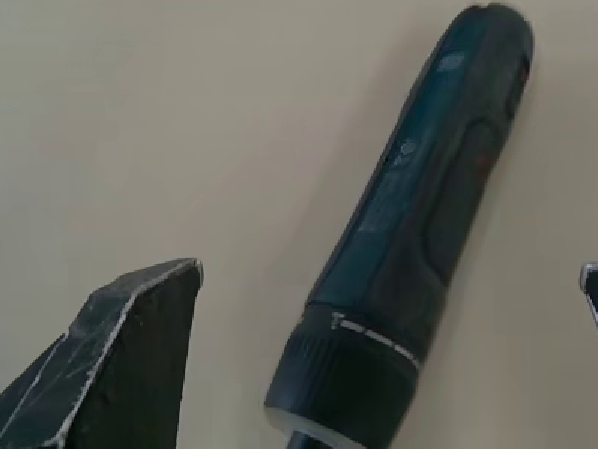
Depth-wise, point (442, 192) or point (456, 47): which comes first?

point (442, 192)

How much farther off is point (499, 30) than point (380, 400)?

2.1 in

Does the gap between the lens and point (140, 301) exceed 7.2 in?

no

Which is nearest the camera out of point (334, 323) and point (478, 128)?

point (334, 323)

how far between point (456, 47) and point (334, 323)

4.2 in

